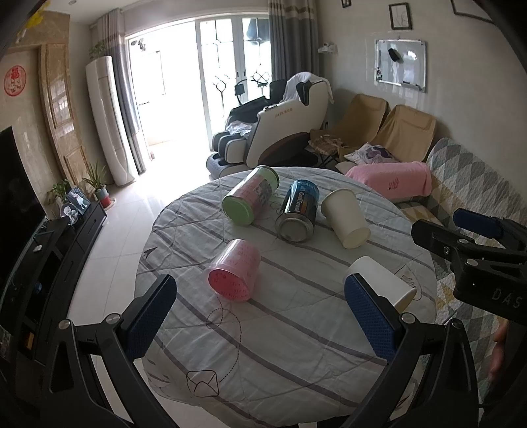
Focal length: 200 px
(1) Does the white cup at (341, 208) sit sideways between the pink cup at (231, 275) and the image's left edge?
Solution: No.
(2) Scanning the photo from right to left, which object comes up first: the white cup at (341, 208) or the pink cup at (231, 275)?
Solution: The white cup.
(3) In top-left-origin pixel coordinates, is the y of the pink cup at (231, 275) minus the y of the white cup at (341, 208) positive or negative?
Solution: Positive.
